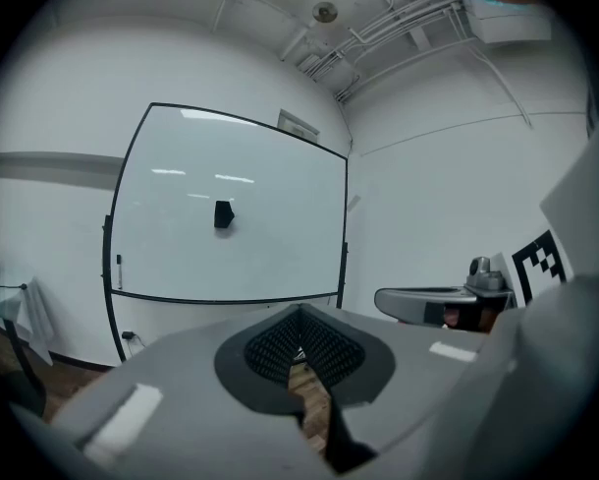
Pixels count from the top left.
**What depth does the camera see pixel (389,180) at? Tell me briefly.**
Along the camera's viewing axis, pixel (389,180) is 1218 millimeters out.

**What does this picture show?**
It shows a wide-angle view past a grey gripper with black textured fingers, facing a whiteboard in a white-walled room.

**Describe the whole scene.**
A black-framed board stands against a white wall, with a dark block-like object and a marker-like item on its surface. Pipes run along the ceiling, and a white cloth hangs at the left. In the foreground is a grey gripper with black textured fingers, and a black-and-white square marker pattern is visible on the right.

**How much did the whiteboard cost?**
I can't tell its price from the photo.

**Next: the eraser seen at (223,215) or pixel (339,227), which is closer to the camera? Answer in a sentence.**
In the depth comparison of the eraser seen at (223,215) and pixel (339,227), the closer one is the eraser seen at (223,215).

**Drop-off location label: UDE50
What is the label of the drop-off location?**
The drop-off location label is UDE50.

